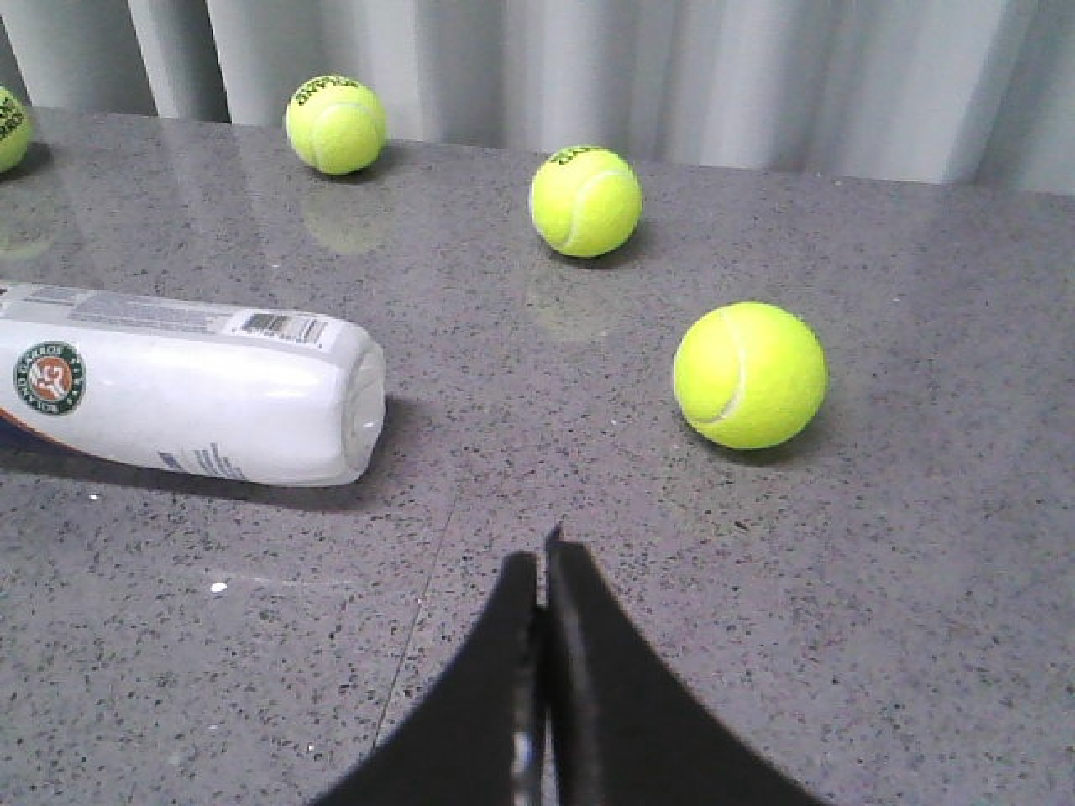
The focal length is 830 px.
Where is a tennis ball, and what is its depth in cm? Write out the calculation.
Location: (748, 368)
Edge pixels: (672, 375), (825, 375)
Size in the image = 825 - 672 = 153 px
Actual size ≈ 6.6 cm
Distance from the camera = focal length × actual size / size in the image = 830 × 6.6 / 153 = 35.8 cm
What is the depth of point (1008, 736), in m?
0.282
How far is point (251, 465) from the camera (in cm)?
33.0
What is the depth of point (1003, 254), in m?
0.538
